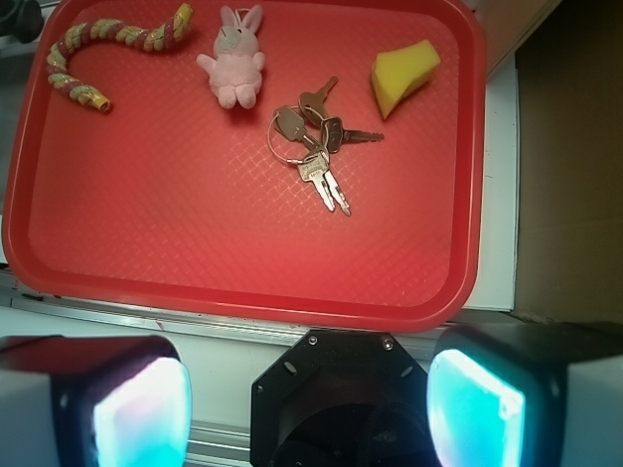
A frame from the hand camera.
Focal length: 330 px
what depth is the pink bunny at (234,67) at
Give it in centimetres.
From the viewpoint of this photo, the pink bunny at (234,67) is 26.0 cm away.
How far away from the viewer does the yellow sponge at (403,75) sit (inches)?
The camera sees the yellow sponge at (403,75) at a depth of 10.3 in.
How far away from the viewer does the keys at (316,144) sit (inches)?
The depth of the keys at (316,144) is 11.1 in.
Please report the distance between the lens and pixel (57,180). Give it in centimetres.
The distance from the camera to pixel (57,180) is 28.0 cm.
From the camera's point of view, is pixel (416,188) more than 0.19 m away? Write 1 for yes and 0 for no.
1
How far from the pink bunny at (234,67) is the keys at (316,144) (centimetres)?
The vector from the keys at (316,144) to the pink bunny at (234,67) has a length of 9.1 cm.
